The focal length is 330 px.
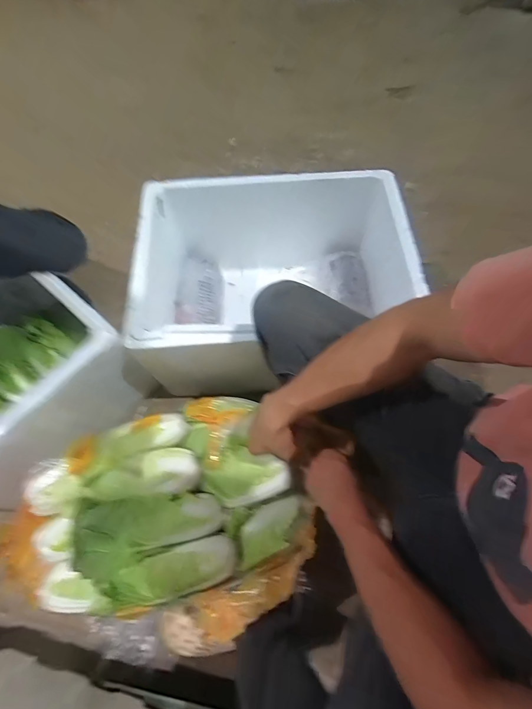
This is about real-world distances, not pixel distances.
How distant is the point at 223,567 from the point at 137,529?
0.538 feet

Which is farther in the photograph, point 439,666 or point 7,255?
point 7,255

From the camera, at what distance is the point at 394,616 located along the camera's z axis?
0.339 meters

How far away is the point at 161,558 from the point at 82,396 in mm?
413

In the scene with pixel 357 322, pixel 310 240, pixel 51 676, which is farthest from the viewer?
pixel 310 240

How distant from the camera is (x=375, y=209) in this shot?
2.693 feet

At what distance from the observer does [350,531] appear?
436 mm

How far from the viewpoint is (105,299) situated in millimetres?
1070

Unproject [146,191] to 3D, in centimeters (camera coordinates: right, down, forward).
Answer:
(-28.8, -39.3, 79.6)

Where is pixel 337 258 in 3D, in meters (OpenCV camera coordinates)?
(0.204, -0.277, 0.950)

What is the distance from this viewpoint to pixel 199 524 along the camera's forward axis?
0.584 meters

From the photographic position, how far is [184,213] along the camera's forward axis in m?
0.864

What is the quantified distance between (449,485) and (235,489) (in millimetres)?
346

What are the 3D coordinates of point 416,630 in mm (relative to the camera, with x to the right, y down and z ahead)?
(145, 265, 317)

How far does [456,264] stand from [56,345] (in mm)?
1271

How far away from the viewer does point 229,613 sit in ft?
1.854

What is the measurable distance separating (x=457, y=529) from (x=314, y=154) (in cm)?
142.3

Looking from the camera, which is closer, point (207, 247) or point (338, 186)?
point (338, 186)

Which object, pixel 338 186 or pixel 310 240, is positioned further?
pixel 310 240

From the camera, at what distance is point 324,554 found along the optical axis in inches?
30.28

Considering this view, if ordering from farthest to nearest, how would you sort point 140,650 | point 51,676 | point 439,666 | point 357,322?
point 140,650 > point 51,676 > point 357,322 > point 439,666

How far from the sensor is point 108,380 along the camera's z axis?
842 millimetres

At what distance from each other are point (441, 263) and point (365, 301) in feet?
1.451
